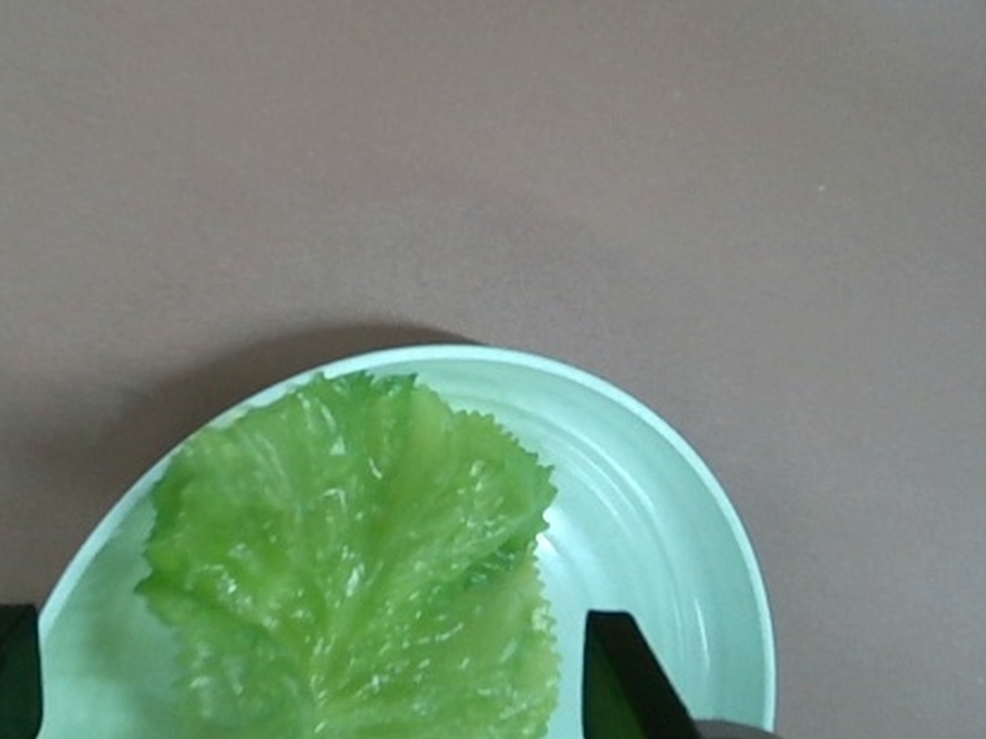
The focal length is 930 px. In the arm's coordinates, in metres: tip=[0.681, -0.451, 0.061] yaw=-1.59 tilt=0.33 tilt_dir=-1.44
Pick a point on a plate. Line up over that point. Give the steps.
Plate: at (644, 539)
Going straight down, the gripper lands at: (273, 605)
Gap right in the picture ≈ 0.106 m
Gap up in the picture ≈ -0.004 m
Picture right, in the arm's axes = (cos(yaw), sin(yaw)) = (cos(-1.59), sin(-1.59)) = (-0.019, -1.000)
Picture up, in the arm's axes = (-sin(yaw), cos(yaw)) = (1.000, -0.019)
Move = gap right × picture right + gap up × picture up = 0.106 × (-0.019, -1.000) + (-0.004) × (1.000, -0.019) = (-0.006, -0.106) m
Target = tip + move = (0.681, -0.451) + (-0.006, -0.106) = (0.675, -0.557) m
Length of the move = √((-0.006)² + (-0.106)²) = 0.106 m
Already lined up (within 0.02 m)? 0.106 ≥ 0.02, so no
